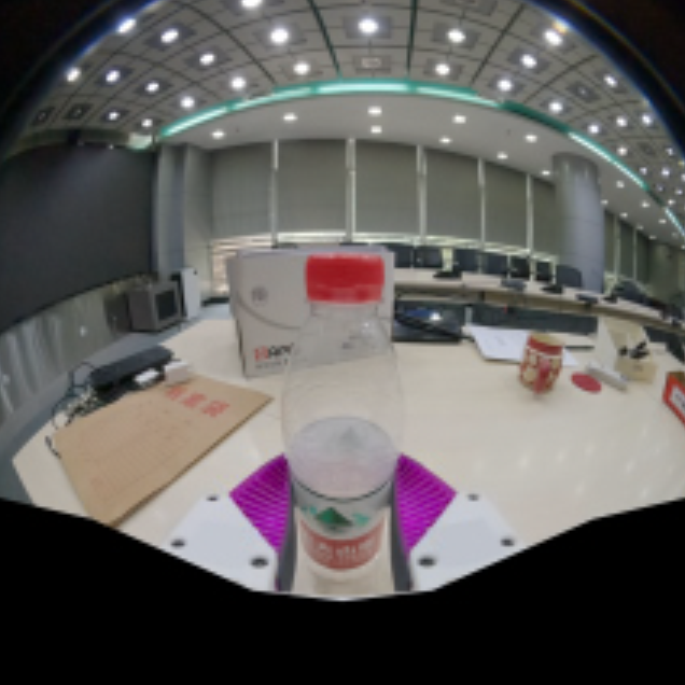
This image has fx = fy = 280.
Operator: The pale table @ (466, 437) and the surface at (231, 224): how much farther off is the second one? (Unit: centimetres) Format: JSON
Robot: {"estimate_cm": 430}
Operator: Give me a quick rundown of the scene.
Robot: A gripper with purple ribbed fingers is at a clear bottle with a red cap over a pale table in what looks like a meeting room. A brown envelope-like sheet lies on the left, a white box stands behind the bottle, and a red and cream patterned cup is on the right. Further back there are dark chairs along more tables, and window blinds.
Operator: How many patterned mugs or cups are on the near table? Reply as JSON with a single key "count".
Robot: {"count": 1}
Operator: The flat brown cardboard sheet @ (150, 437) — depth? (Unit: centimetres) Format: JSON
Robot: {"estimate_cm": 31}
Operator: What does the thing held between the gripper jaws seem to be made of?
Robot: Clear plastic
